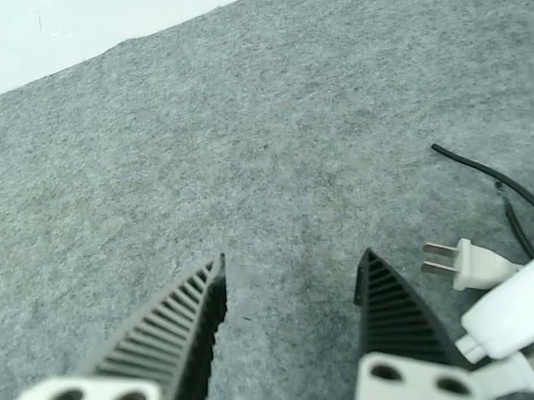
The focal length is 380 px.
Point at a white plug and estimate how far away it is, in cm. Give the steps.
Pixel: (477, 268)
Endpoints: (456, 289), (477, 246)
Apparent span = sqrt((477 - 456)**2 + (289 - 246)**2) = 48 px
True span ~ 2.0 cm
Distance = focal length * true span / apparent span = 380 * 2.0 / 48 = 15.8 cm
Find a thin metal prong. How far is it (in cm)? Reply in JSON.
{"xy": [436, 268], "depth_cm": 16.3}
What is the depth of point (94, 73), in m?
0.316
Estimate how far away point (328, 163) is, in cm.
21.4
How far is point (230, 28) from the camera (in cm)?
29.9
